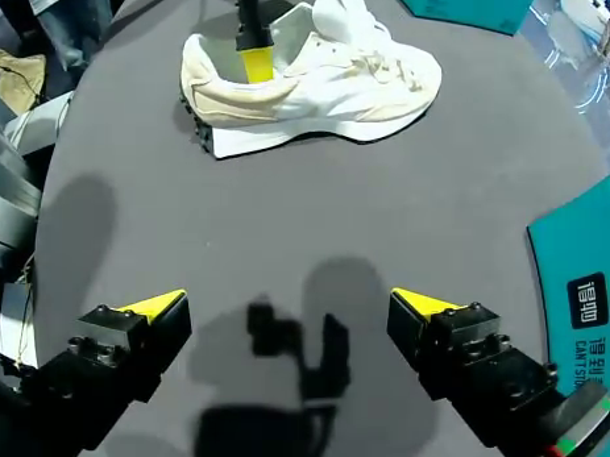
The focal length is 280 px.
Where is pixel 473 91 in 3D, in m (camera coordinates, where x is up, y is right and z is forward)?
(0.193, 0.255, 0.322)

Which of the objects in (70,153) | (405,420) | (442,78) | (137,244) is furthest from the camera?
(442,78)

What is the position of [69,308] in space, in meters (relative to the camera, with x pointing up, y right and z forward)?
(-0.100, -0.256, 0.218)

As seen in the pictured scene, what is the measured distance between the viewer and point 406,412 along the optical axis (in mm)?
208

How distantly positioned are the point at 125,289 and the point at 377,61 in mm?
325

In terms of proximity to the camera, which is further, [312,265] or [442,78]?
[442,78]

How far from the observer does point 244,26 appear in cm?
16.1

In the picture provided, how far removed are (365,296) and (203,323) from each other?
14.5 centimetres

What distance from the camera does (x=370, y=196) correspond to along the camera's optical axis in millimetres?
269

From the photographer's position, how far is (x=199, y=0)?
37.9 cm

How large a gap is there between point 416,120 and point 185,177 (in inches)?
10.76

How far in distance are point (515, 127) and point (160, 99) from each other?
0.507 meters

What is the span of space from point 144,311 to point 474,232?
0.296 metres

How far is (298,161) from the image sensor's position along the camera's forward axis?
0.911 feet

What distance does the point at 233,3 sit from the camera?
0.373 meters

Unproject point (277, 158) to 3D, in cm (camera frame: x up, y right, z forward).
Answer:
(7.1, -2.8, 27.8)

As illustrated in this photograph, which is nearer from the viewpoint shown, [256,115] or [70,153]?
[256,115]

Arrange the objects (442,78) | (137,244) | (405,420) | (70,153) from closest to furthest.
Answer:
1. (405,420)
2. (137,244)
3. (70,153)
4. (442,78)

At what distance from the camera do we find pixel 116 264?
0.782ft

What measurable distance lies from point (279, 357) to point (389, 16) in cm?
53.0

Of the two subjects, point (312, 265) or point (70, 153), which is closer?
point (312, 265)

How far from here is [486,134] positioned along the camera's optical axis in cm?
29.9

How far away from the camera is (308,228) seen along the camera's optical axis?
0.258m
